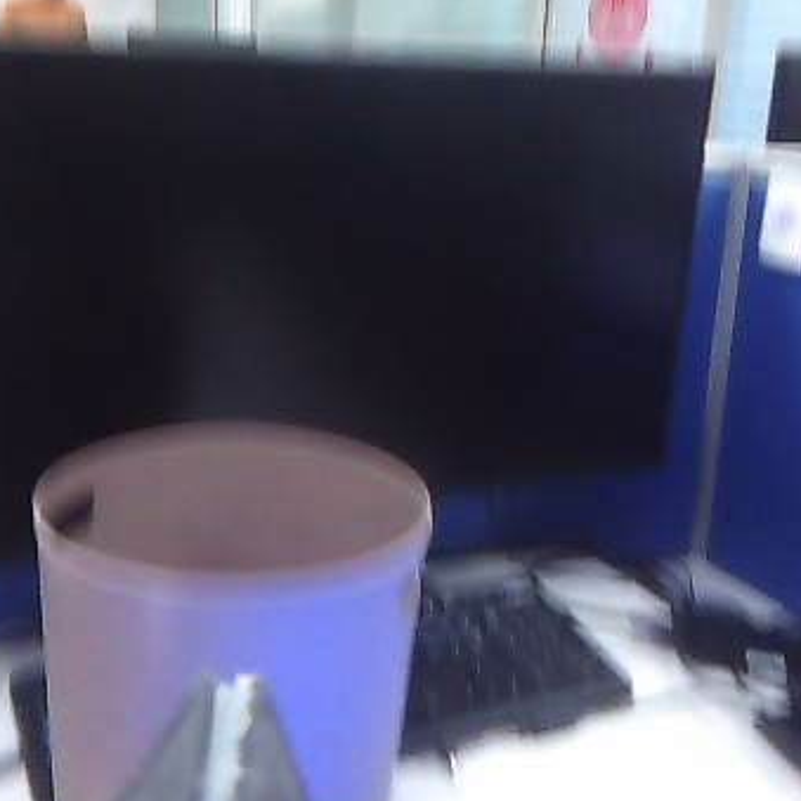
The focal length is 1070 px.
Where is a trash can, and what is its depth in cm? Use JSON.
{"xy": [235, 613], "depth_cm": 45.9}
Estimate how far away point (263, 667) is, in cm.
46.7
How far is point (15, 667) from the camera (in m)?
0.862
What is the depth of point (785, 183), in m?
1.095
